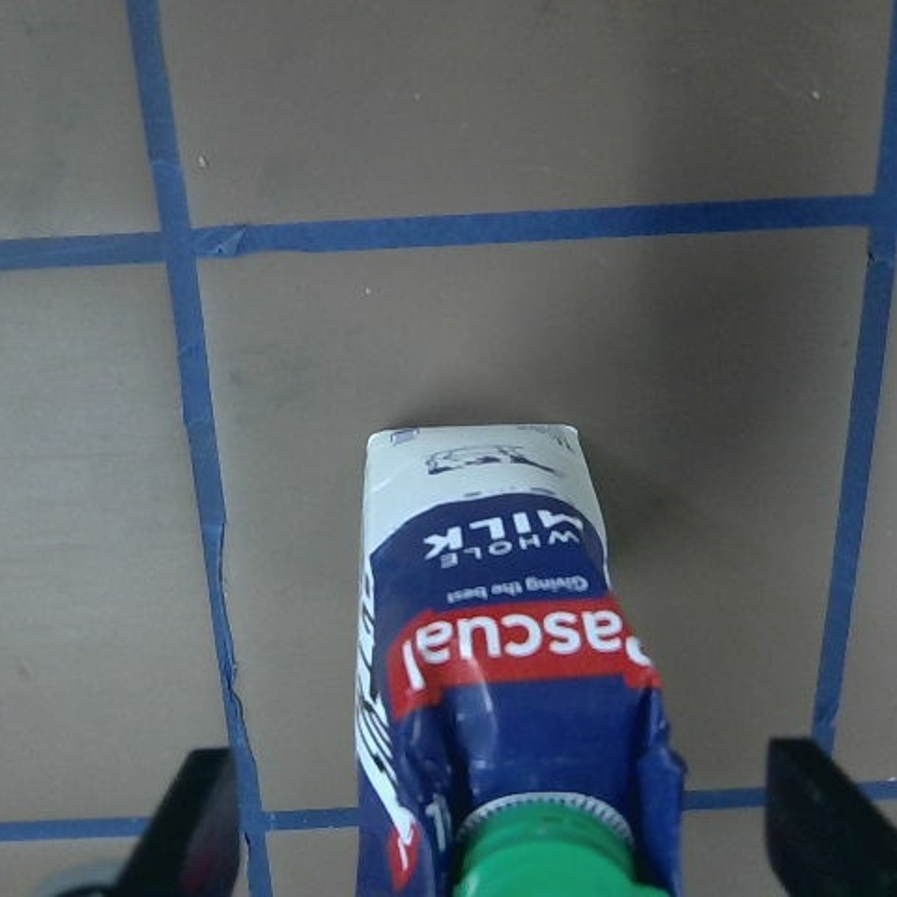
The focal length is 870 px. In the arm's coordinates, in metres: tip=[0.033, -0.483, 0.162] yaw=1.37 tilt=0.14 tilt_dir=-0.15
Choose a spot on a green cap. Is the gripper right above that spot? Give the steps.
Green cap: pixel (533, 849)
Spot straight below the gripper: (495, 761)
Offset right in the picture: about 0.004 m
Offset up in the picture: about 0.002 m
Picture right, in the arm's axes = (cos(yaw), sin(yaw)) = (cos(1.37), sin(1.37)) = (0.199, 0.980)
Picture up, in the arm's axes = (-sin(yaw), cos(yaw)) = (-0.980, 0.199)
Move = offset right * picture right + offset up * picture up = 0.004 * (0.199, 0.980) + 0.002 * (-0.980, 0.199) = (-0.001, 0.004) m
New position = tip + move = (0.033, -0.483) + (-0.001, 0.004) = (0.032, -0.479) m
Distance to move = sqrt((-0.001)^2 + 0.004^2) = 0.004 m
Lined up (within 0.02 m)? 0.004 < 0.02, so yes
